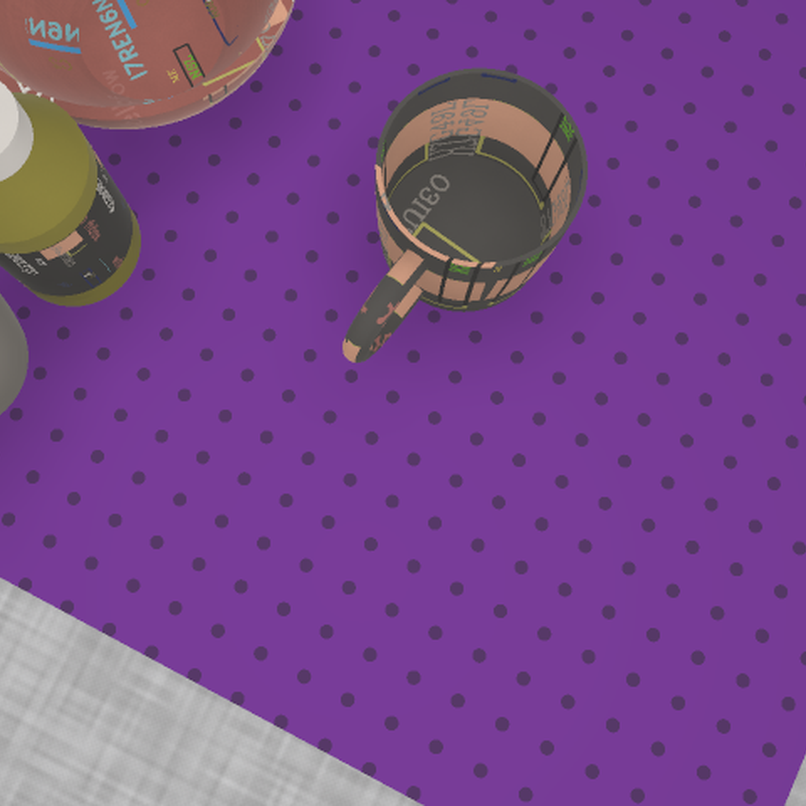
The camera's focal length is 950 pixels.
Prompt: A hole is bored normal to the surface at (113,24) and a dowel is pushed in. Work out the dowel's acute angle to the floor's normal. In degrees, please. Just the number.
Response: 0

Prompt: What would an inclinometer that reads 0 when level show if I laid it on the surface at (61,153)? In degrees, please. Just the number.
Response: 58

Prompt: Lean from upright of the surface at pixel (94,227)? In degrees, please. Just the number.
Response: 0

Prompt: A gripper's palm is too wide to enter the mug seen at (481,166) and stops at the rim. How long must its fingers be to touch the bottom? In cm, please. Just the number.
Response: 6.1

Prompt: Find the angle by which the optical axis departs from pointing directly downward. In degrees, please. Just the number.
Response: 10

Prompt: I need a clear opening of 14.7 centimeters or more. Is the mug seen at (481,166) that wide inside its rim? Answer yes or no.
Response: No.

